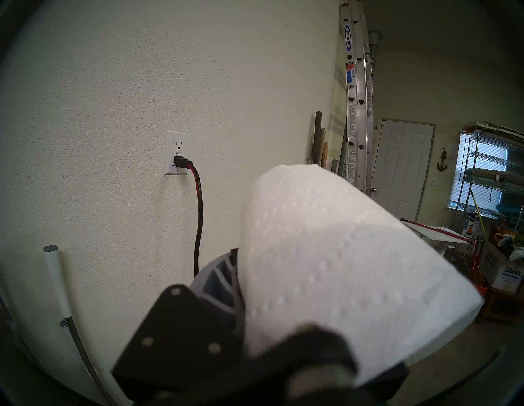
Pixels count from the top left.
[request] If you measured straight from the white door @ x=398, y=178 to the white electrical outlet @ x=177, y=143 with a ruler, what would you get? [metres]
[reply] 3.635 m
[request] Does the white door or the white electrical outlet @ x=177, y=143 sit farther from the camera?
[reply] the white door
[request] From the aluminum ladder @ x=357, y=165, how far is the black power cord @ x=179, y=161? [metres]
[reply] 1.223 m
